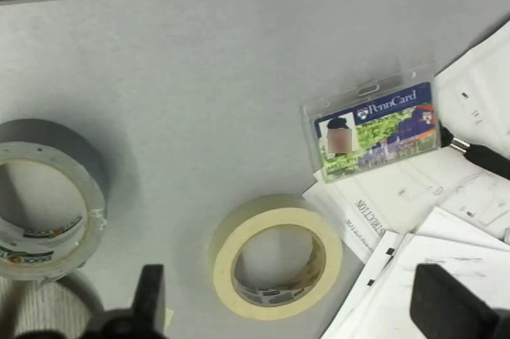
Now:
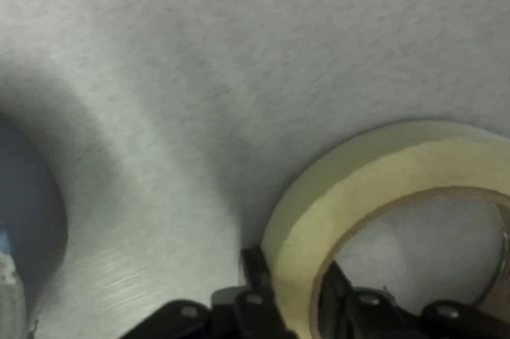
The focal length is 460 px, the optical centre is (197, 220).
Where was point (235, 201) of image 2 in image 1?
[184, 214]
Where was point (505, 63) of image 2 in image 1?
[301, 189]
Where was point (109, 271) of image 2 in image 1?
[115, 232]
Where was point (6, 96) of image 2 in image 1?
[101, 145]
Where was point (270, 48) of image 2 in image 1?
[217, 158]
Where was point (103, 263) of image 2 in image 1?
[114, 227]
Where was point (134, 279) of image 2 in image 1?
[125, 238]
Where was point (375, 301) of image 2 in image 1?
on the gripper
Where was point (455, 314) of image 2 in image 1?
on the gripper
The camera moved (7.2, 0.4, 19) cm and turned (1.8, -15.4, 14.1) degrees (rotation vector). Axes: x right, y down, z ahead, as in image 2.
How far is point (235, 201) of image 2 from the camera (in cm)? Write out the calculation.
In image 1: (184, 214)
Lens distortion: small
Without the rotation = (184, 214) rotated by (-1.8, 15.4, -14.1) degrees = (309, 216)
Disparity in x = 309 - 235 = 74 px
Pixels from centre = 309 - 197 = 112 px
Depth = (focal length * move right - pixels from centre * move ahead) / disparity = (460 * 7.2 - 112 * 19) / 74 = (3312 - 2128) / 74 = 1184 / 74 = 16.0 cm
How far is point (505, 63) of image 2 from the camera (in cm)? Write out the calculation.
In image 1: (301, 189)
Lens distortion: small
Without the rotation = (301, 189) rotated by (-1.8, 15.4, -14.1) degrees = (431, 158)
Disparity in y = 158 - 63 = 95 px
Pixels from centre = 158 - 220 = -62 px
Depth = (focal length * move down - pixels from centre * move ahead) / disparity = (460 * 0.4 - (-62) * 19) / 95 = (184 - (-1178)) / 95 = 1362 / 95 = 14.3 cm
